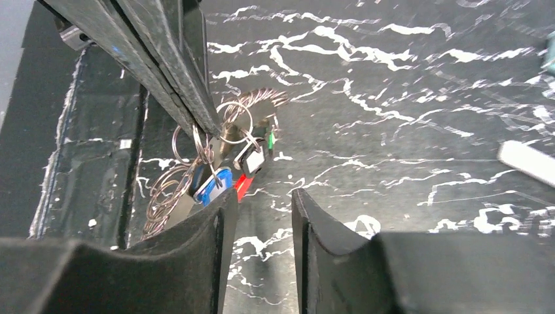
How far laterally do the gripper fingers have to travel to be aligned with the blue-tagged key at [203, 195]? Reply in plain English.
The left-right offset of the blue-tagged key at [203, 195] with respect to the end effector is 0.03 meters to the left.
